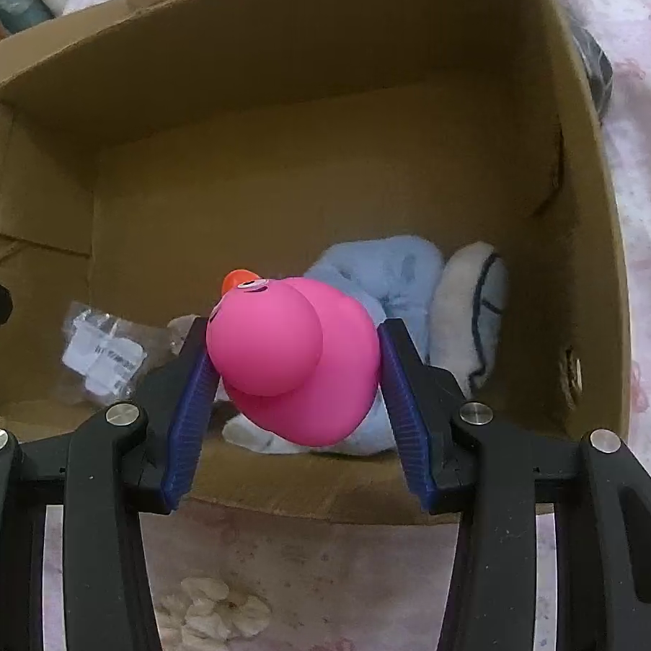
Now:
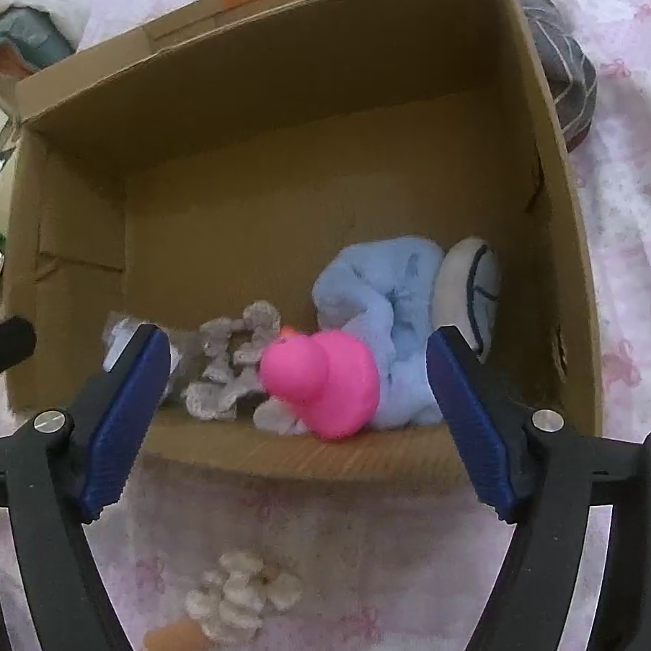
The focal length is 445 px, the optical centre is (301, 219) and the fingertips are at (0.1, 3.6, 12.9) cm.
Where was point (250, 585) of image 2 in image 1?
[214, 612]
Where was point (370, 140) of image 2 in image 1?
[366, 127]
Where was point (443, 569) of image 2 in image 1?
[427, 604]
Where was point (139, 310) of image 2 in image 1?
[103, 301]
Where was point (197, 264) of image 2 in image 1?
[168, 253]
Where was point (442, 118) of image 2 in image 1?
[447, 105]
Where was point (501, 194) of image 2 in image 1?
[511, 194]
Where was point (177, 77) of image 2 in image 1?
[156, 44]
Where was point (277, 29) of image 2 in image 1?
out of view
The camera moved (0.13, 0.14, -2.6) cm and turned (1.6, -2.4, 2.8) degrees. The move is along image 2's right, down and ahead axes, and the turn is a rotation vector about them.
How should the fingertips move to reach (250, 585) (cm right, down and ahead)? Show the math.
Match in image 1: (214, 612)
Lens distortion: too large to triangulate
Estimated depth ≈ 15.5 cm
Right of the camera ≈ -2.4 cm
Down from the camera ≈ 17.2 cm
From the fingertips = (right, down, depth) - fingertips = (-2.4, 17.2, 15.5) - (0.1, 3.6, 12.9) = (-2.5, 13.6, 2.6) cm
Between the fingers? no
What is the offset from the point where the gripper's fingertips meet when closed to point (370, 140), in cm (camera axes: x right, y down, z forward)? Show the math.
Match in image 1: (366, 127)
Lens distortion: small
Corrected for the turn = (366, 127) rotated by (-1.6, 2.4, -2.8) degrees = (380, 136)
Disparity in x = 380 - 370 = 10 px
Pixels from centre = 380 - 301 = 79 px
Depth = (focal length · move right - pixels from centre · move ahead) / disparity = (445 · 0.13 - 79 · (-2.6)) / 10 = (57.85 - (-205.4)) / 10 = 263.25 / 10 = 26.3 cm
Right of the camera = (x - centre x) · depth / focal length = (370 - 301) · 26.3 / 445 = 4.1 cm
Down from the camera = (y - centre y) · depth / focal length = (140 - 219) · 26.3 / 445 = -4.7 cm
From the fingertips = (right, down, depth) - fingertips = (4.1, -4.7, 26.3) - (0.1, 3.6, 12.9) = (4.0, -8.3, 13.4) cm
Between the fingers? no
